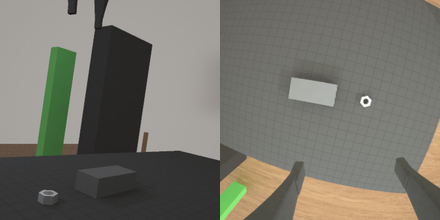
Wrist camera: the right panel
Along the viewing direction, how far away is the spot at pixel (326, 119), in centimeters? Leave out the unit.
42.1
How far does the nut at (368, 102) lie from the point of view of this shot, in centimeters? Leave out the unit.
39.3
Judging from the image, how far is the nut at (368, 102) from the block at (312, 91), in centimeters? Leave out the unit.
14.8
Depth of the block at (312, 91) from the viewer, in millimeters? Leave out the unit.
375
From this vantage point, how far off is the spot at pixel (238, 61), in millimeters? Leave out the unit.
412
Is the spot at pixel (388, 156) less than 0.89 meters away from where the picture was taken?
yep
